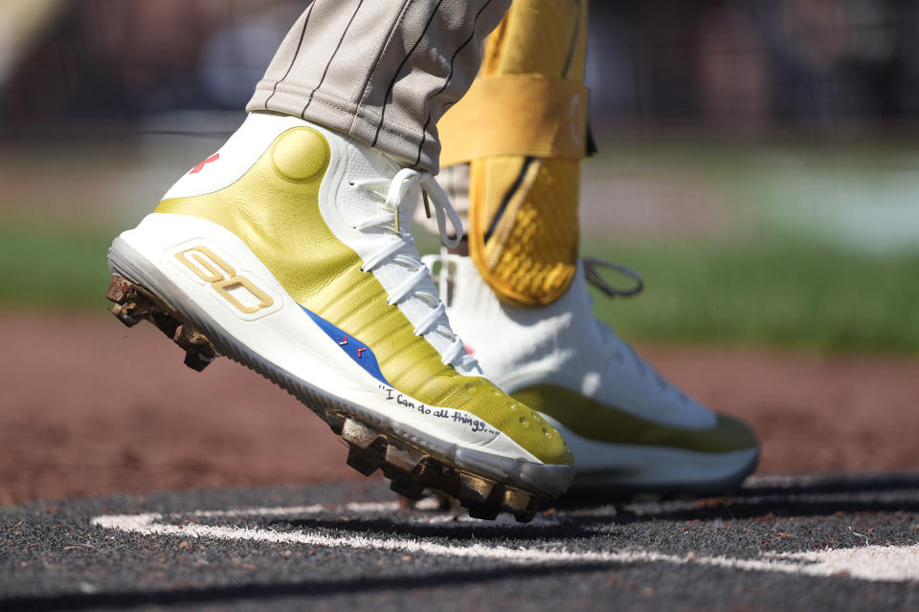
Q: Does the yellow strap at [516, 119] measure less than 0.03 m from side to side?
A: No.
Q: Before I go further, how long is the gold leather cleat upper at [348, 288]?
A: 0.262 m.
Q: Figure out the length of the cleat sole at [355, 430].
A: 0.280 m.
